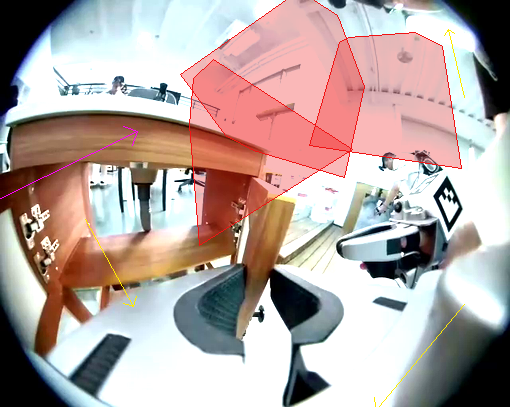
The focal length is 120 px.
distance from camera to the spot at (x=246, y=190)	36 cm
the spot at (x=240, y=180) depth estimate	39 cm
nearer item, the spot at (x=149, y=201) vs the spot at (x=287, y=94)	the spot at (x=149, y=201)
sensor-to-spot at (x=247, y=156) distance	29 cm
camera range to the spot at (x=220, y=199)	49 cm
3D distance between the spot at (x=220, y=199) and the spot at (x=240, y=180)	15 cm
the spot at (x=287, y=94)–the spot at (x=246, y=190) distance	456 cm
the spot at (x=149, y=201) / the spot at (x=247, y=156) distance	33 cm
